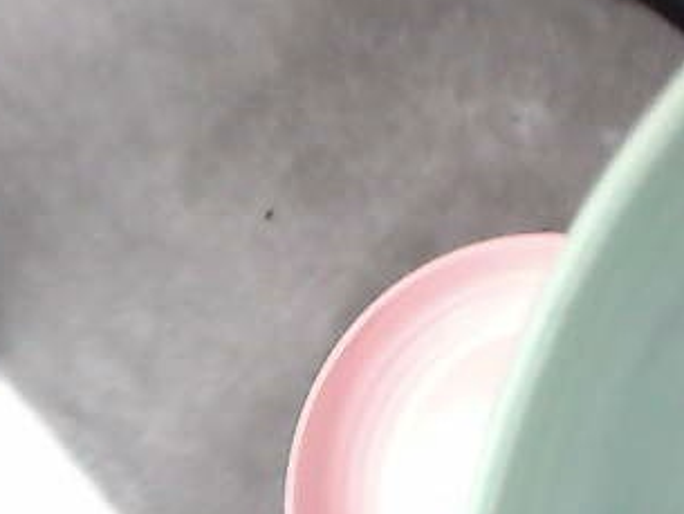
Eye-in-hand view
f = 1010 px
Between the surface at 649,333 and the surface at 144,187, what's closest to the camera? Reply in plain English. That would be the surface at 649,333.
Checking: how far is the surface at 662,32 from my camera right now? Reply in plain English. 15.9 inches, roughly.
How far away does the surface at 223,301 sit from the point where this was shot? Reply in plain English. Its depth is about 18.6 inches.
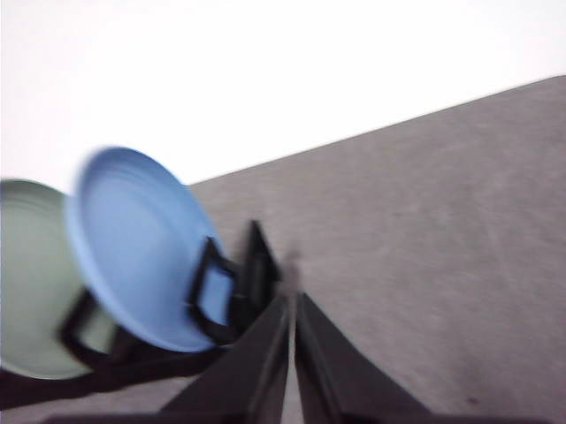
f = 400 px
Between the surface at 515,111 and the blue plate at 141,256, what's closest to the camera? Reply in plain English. That would be the blue plate at 141,256.
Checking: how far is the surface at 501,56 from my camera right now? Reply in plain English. 26.4 inches, roughly.
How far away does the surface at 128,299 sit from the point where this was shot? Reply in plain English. Its depth is about 12.2 inches.
